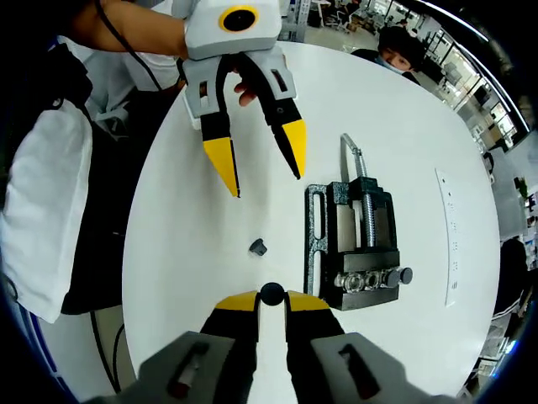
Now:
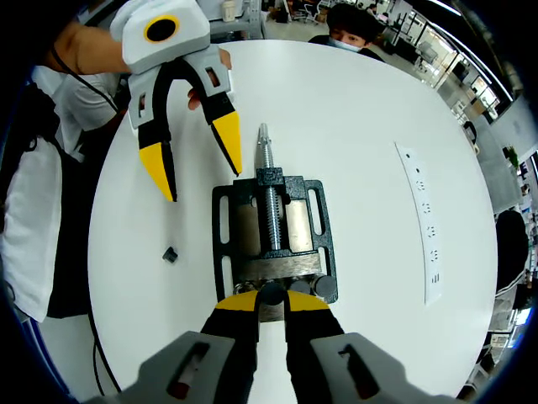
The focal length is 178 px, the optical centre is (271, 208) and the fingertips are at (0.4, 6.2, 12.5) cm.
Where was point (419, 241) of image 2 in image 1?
[446, 252]
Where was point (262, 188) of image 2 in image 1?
[362, 193]
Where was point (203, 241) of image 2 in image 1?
[295, 236]
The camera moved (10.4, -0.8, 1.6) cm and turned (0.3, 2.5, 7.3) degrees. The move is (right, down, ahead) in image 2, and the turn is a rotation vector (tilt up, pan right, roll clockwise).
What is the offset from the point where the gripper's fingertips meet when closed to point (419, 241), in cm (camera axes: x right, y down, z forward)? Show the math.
In image 1: (446, 252)
Lens distortion: too large to triangulate
Depth ≈ 21.0 cm
Right of the camera ≈ 23.9 cm
Down from the camera ≈ 5.4 cm
Offset = (right, down, depth) - fingertips = (23.9, 5.4, 21.0) - (0.4, 6.2, 12.5) = (23.5, -0.8, 8.5) cm
Between the fingers? no
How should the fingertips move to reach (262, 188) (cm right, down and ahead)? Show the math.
In image 1: (362, 193)
Lens distortion: too large to triangulate
Depth ≈ 17.9 cm
Right of the camera = (x - centre x) × depth / focal length = (262 - 271) × 17.9 / 178 = -0.9 cm
Down from the camera = (y - centre y) × depth / focal length = (188 - 208) × 17.9 / 178 = -2.0 cm
Offset = (right, down, depth) - fingertips = (-0.9, -2.0, 17.9) - (0.4, 6.2, 12.5) = (-1.3, -8.2, 5.4) cm
Between the fingers? no
